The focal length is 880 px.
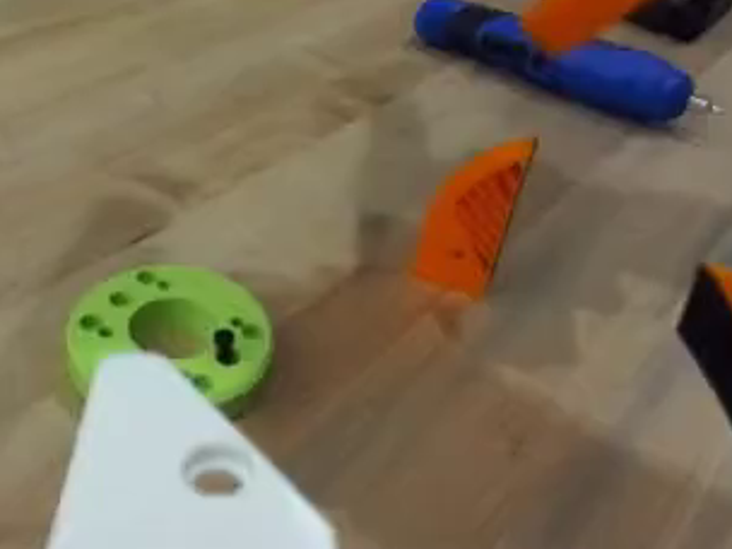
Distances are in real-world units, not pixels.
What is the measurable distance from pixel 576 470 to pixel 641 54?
0.360 metres

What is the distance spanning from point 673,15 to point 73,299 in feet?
1.975

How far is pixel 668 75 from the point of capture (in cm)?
62.0

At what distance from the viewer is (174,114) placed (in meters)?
0.545

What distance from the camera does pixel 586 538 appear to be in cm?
35.7

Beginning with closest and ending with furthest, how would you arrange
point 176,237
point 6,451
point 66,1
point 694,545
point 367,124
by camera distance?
point 6,451
point 694,545
point 176,237
point 367,124
point 66,1

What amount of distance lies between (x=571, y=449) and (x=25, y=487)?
22.8cm

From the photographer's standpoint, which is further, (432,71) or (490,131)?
(432,71)

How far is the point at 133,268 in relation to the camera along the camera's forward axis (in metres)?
0.426

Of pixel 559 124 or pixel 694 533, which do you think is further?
pixel 559 124

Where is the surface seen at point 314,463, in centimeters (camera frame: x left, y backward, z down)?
(2.1, -35.7, 7.7)

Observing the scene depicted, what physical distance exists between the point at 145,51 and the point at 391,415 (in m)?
0.347

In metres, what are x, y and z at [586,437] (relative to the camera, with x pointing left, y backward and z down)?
(-0.097, -0.399, 0.072)

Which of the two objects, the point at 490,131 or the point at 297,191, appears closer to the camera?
the point at 297,191

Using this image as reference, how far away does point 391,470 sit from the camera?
0.362m

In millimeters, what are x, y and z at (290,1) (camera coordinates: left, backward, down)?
(62, -707, -222)

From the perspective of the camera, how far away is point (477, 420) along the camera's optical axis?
1.290 ft

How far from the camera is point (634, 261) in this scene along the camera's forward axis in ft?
1.683

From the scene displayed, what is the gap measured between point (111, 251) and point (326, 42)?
30.0 centimetres

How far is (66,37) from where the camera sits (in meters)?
0.595

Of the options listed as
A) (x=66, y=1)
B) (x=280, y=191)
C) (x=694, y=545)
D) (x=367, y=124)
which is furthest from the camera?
(x=66, y=1)

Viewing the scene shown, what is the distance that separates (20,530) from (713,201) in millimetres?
462

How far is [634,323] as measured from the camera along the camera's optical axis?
468mm
